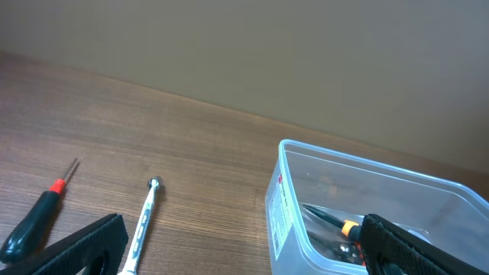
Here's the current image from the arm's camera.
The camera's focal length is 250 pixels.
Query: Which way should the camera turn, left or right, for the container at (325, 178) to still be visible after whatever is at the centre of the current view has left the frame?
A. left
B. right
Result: B. right
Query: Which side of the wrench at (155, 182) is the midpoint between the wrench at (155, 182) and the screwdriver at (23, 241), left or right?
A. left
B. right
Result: A. left
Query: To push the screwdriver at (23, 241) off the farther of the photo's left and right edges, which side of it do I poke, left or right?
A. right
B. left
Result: B. left
